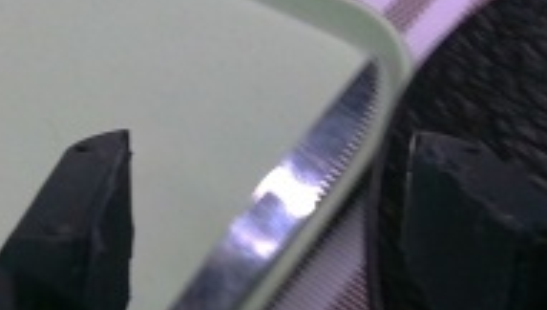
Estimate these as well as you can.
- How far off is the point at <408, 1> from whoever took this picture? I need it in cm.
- I'd estimate 21.7 centimeters.
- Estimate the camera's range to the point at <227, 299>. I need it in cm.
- 15.7 centimeters.
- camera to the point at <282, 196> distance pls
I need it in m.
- Maybe 0.173 meters.
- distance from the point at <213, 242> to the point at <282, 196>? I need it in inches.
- They're about 0.9 inches apart.
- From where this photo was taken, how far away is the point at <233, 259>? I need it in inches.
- It's about 6.4 inches away.
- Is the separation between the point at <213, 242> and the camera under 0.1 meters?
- No
